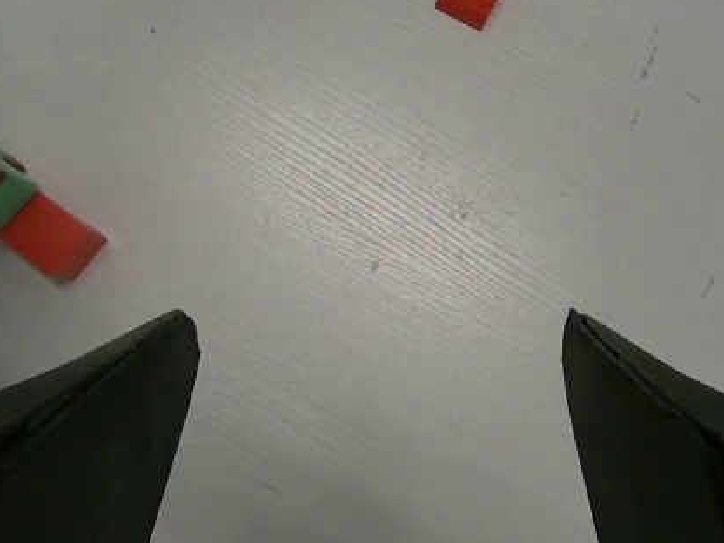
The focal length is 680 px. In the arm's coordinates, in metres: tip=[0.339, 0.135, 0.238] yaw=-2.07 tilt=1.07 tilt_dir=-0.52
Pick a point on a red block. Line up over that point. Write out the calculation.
Red block: pixel (56, 242)
Where the gripper would land: (374, 355)
Gap right in the image ≈ -0.161 m
Gap up in the image ≈ 0.053 m
Image right, in the arm's axes = (cos(yaw), sin(yaw)) = (cos(-2.07), sin(-2.07)) = (-0.479, -0.878)
Image up, in the arm's axes = (-sin(yaw), cos(yaw)) = (0.878, -0.479)
Move = gap right × image right + gap up × image up = -0.161 × (-0.479, -0.878) + 0.053 × (0.878, -0.479) = (0.124, 0.116) m
Goal = tip + move = (0.339, 0.135) + (0.124, 0.116) = (0.463, 0.251) m
Length of the move = √(0.124² + 0.116²) = 0.170 m
Lined up before the move (within 0.02 m)? 0.170 ≥ 0.02, so no
